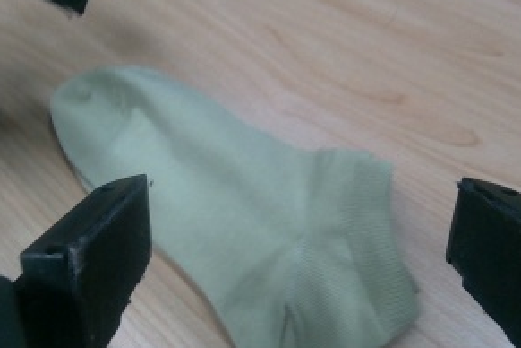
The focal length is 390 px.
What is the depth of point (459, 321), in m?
0.151
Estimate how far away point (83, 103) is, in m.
0.206
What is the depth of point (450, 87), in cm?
21.1
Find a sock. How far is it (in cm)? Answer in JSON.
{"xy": [271, 212], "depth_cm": 16.5}
